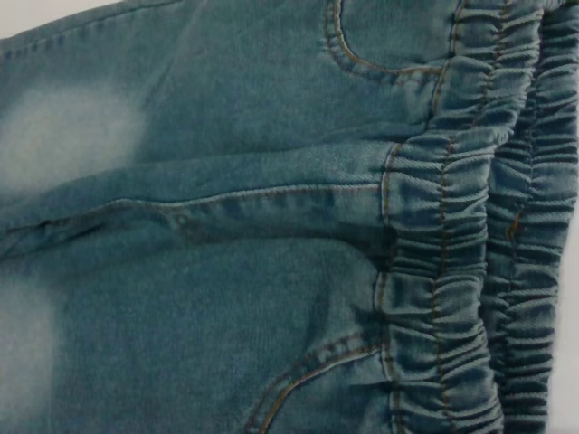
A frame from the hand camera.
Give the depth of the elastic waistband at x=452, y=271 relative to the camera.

Roughly 224 mm.

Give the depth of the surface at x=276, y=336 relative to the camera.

Roughly 256 mm.

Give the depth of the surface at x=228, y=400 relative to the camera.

Roughly 260 mm.

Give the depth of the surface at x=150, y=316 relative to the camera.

Roughly 295 mm.

